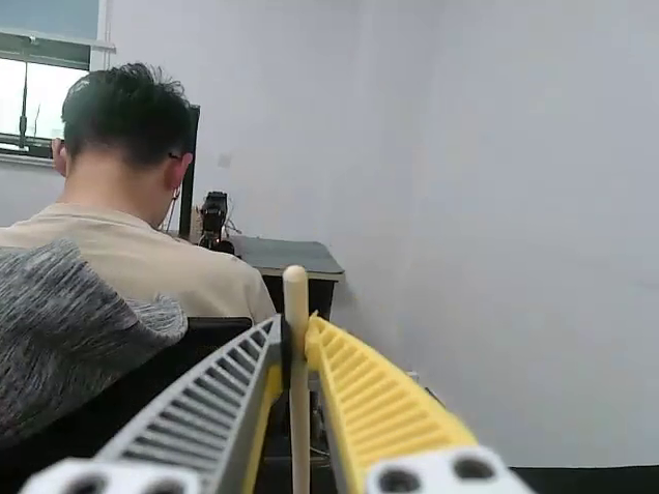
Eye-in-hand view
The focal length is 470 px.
Q: What's the 3D distance pixel (461, 231) to pixel (202, 69), in m? No need to be exact.
A: I get 1.3 m.
Q: Under 0.7 m from the camera, pixel (422, 189)? Reply YES or NO.
A: NO.
Q: How far off is pixel (528, 318) from whoever took this picture, in m? No need to be exact.
A: The camera is 1.0 m from pixel (528, 318).
Q: If I'm looking through this camera, how far away is pixel (202, 69), in m? No need to be exact.
A: I'd say 1.9 m.
Q: How far into the scene is pixel (619, 208), counting from the camera, in m? No need to be exact.
A: It's about 0.8 m away.
Q: need distance pixel (46, 68) to pixel (619, 208)
[m] No need to be exact.
A: 2.1 m or so.
Q: Out of pixel (527, 140) and pixel (46, 68), which is closer in?
A: Pretty sure it's pixel (527, 140).
Q: Quick one: depth of pixel (461, 231), in m? No need to be exact.
A: Close to 1.3 m.
